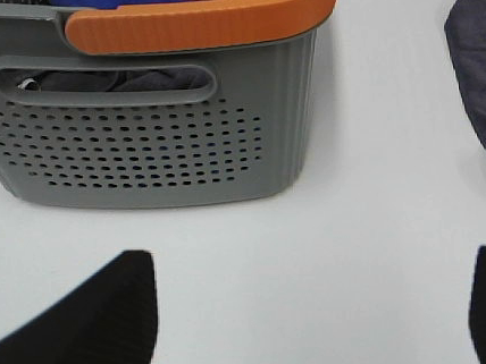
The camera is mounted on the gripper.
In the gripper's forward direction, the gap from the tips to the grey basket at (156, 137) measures 23 cm.
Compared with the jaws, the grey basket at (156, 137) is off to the left.
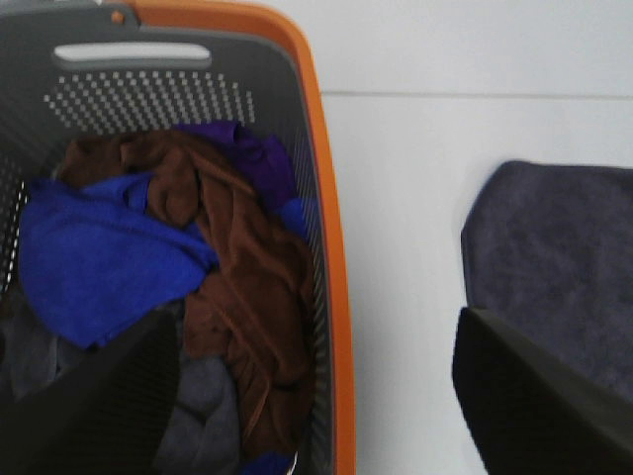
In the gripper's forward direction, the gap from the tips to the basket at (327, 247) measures 15 cm.
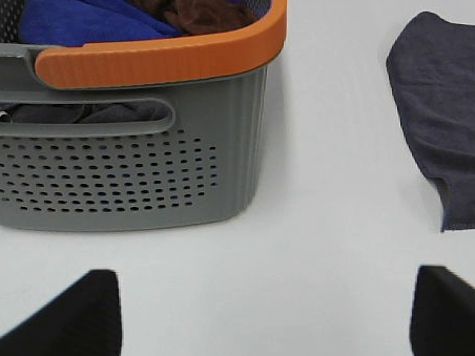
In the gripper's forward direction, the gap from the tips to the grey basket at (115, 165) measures 23 cm.
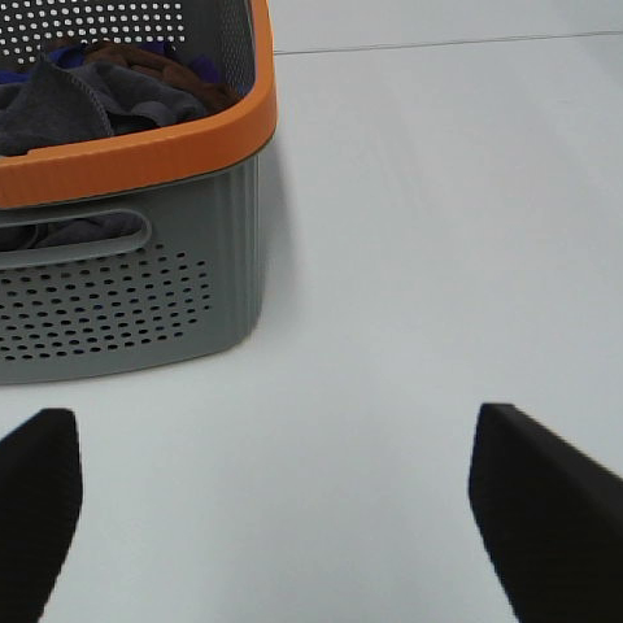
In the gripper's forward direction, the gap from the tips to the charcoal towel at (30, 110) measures 35 cm.
